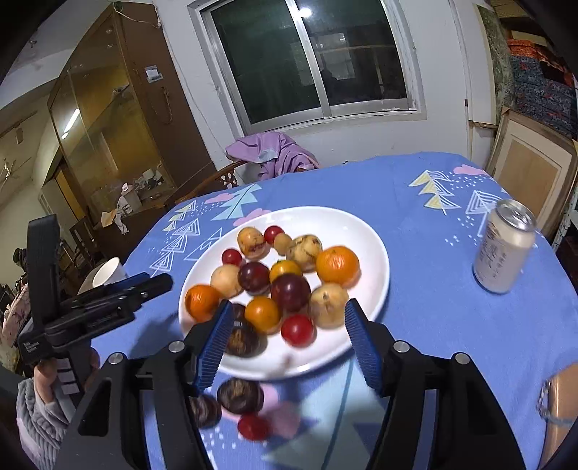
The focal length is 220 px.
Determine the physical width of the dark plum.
About 36 mm across.
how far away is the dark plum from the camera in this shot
The camera is 201 mm from the dark plum.
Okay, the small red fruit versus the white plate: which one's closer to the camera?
The small red fruit, by the look of it.
